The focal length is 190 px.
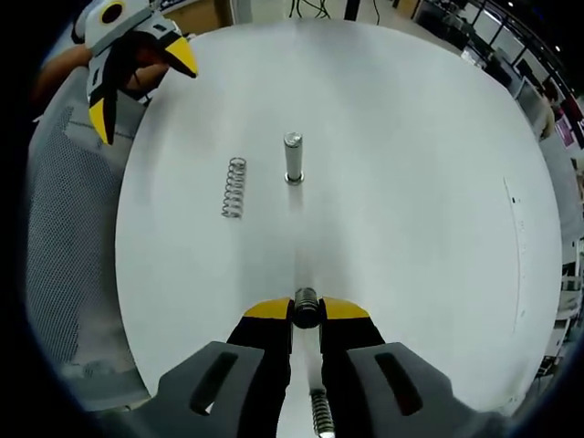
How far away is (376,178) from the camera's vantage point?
0.551 feet

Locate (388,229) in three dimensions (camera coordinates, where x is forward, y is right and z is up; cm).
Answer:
(15.6, 7.7, -1.1)

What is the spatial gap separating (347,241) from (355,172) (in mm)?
63

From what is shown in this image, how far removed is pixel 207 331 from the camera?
5.18 inches

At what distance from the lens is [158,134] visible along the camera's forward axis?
18.1 centimetres

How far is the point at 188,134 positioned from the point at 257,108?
8.4 centimetres

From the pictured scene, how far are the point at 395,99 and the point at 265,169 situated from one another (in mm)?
197

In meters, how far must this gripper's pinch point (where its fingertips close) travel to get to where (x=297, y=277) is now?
0.025

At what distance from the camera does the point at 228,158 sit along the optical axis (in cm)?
17.1

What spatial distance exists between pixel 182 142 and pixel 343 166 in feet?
0.569

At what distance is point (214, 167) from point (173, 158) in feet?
0.190

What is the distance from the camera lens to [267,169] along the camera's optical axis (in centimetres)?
16.8

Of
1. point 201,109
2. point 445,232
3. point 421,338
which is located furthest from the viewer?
point 201,109

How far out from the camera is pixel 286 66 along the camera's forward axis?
0.209 metres

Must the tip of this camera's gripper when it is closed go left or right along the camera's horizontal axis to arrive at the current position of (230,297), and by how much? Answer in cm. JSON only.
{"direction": "left", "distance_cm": 6.0}

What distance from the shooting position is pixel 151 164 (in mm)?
170

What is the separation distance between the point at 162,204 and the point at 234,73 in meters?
0.200

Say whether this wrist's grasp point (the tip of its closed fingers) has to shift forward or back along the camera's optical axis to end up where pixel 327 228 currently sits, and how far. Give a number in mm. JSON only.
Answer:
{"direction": "forward", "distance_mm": 30}

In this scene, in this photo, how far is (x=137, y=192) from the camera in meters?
0.162

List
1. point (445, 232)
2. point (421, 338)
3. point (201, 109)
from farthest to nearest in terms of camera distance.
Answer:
1. point (201, 109)
2. point (445, 232)
3. point (421, 338)

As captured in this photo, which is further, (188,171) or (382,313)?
(188,171)

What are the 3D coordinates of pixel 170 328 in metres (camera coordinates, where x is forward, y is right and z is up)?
(0.129, -0.122, -0.107)

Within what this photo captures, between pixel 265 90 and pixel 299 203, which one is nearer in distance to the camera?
pixel 299 203

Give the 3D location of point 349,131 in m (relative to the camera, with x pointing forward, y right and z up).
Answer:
(0.181, 0.052, 0.086)

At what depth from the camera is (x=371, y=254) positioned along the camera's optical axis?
15.1 cm

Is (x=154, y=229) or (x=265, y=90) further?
(x=265, y=90)

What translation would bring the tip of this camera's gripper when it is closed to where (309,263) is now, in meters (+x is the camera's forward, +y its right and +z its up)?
(0.023, 0.004, 0.025)
